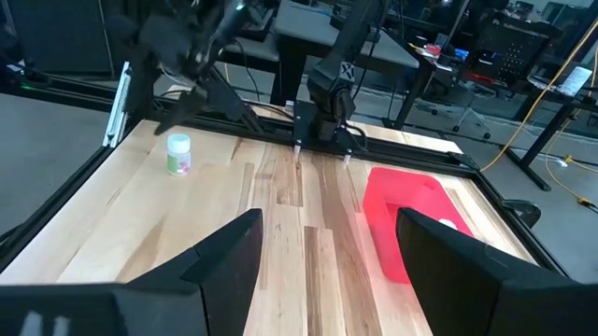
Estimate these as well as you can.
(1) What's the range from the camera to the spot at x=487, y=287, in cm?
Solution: Maybe 6cm.
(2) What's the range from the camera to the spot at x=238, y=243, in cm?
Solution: Maybe 8cm.
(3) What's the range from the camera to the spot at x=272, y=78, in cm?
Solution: Maybe 100cm.
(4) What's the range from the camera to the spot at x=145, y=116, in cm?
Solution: Maybe 58cm.
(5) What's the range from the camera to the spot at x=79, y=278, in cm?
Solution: Maybe 31cm.
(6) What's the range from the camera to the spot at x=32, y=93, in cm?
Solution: Maybe 55cm.
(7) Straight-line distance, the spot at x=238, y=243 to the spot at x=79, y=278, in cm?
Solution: Somewhere around 33cm.
